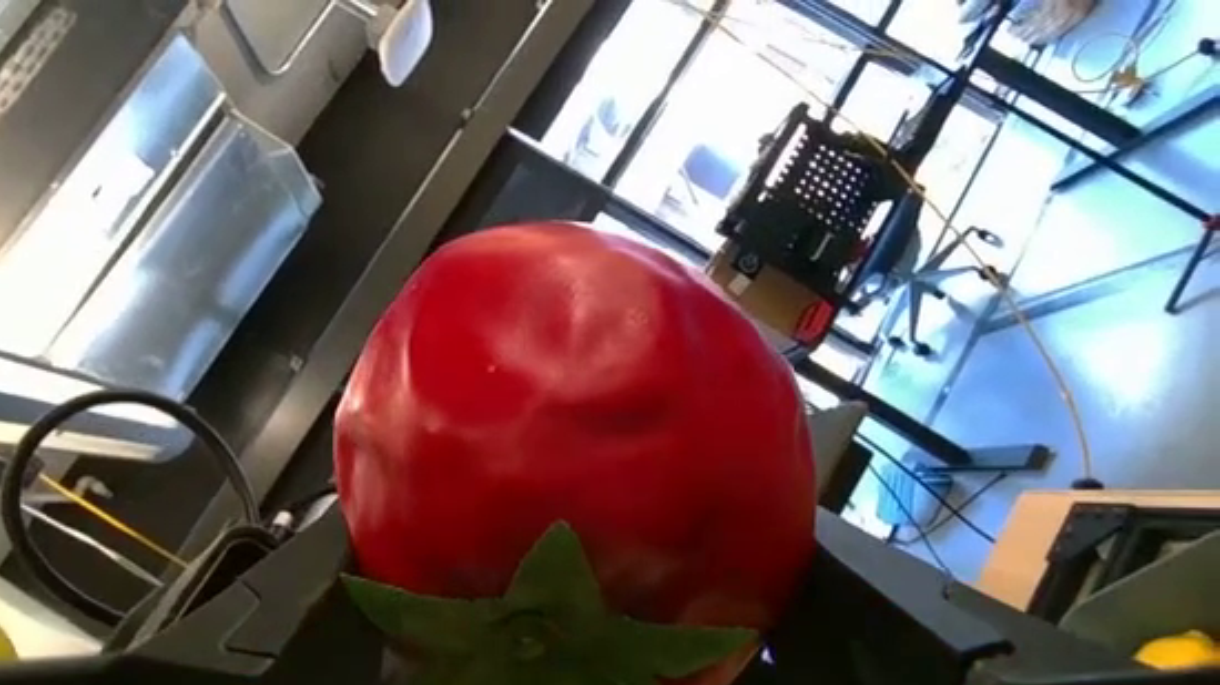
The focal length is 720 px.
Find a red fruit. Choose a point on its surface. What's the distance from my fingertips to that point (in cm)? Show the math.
Where the fingertips would meet: pixel (594, 521), depth ≈ 10.9 cm
Red fruit: pixel (571, 391), depth ≈ 7.2 cm
Forward = object depth - fingertip depth = 7.2 - 10.9 = -3.7 cm
Right of the fingertips ≈ -0.6 cm
Down from the fingertips ≈ -1.9 cm
Total distance = √(forward² + right² + down²) = √((-3.7)² + (-0.6)² + (-1.9)²) = 4.2 cm
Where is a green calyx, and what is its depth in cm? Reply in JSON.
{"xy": [542, 668], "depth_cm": 7.9}
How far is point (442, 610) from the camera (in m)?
0.07
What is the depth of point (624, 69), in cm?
355.8
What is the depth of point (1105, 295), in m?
2.37
